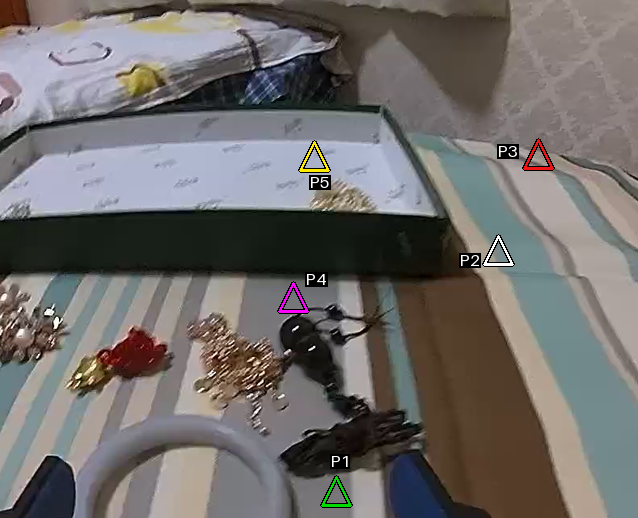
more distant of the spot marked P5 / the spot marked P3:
The spot marked P3
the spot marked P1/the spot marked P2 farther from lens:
The spot marked P2
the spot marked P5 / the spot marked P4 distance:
192 mm
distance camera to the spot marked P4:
237 mm
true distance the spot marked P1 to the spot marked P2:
193 mm
